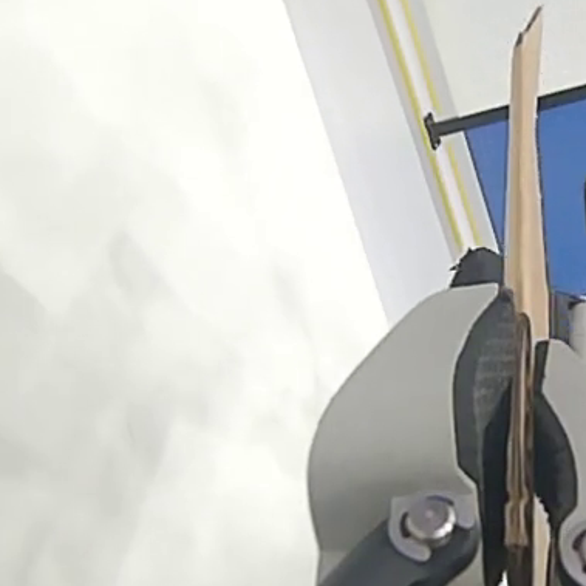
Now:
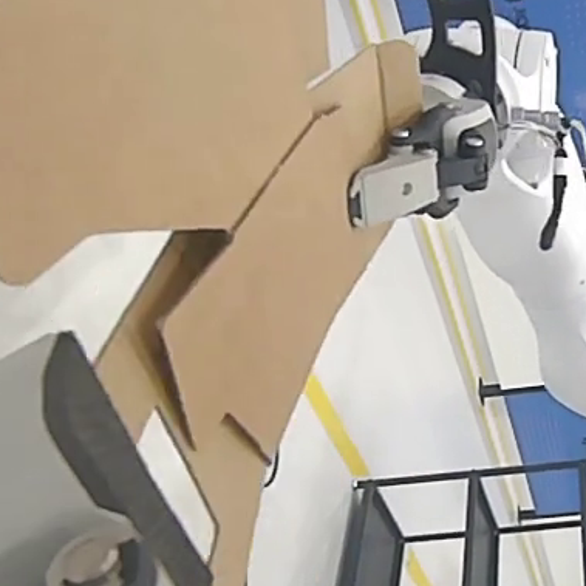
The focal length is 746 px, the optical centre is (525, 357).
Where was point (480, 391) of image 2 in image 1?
out of view
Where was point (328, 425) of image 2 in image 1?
out of view
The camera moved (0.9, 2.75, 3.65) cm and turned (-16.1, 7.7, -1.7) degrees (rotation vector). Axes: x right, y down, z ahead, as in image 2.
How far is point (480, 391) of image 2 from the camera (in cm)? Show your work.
Same point in image 1: out of view, so can't triangulate
Estimated depth: about 423.8 cm
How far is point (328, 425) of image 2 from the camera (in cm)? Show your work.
Same point in image 1: out of view, so can't triangulate
Estimated depth: about 228.8 cm
